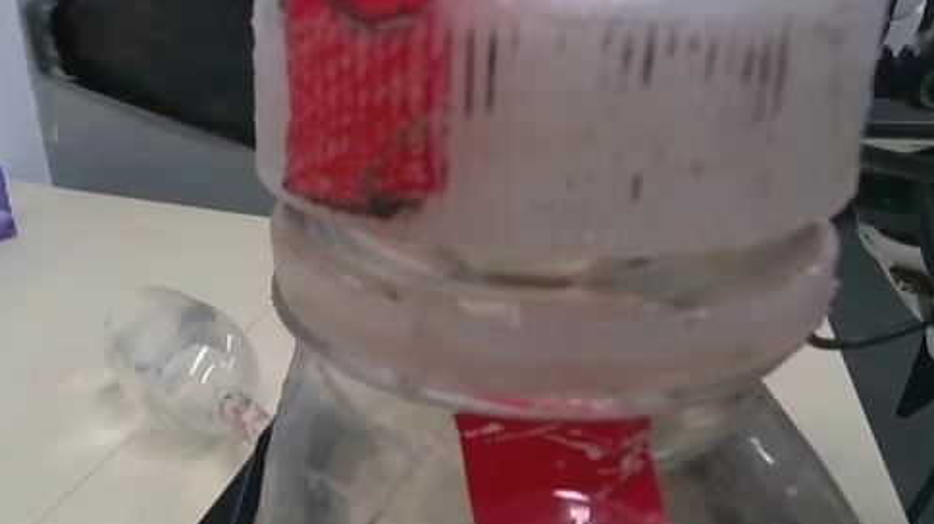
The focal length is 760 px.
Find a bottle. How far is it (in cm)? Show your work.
Pixel: (181, 361)
Edge pixels: (148, 414), (232, 321)
Size in the image = sqrt((232 - 148)^2 + (414 - 321)^2) = 125 px
True size: about 6.3 cm
Depth = focal length * true size / size in the image = 760 * 6.3 / 125 = 38.3 cm
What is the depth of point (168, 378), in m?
0.361
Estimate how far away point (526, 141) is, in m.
0.060
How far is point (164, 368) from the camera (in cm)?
36.2
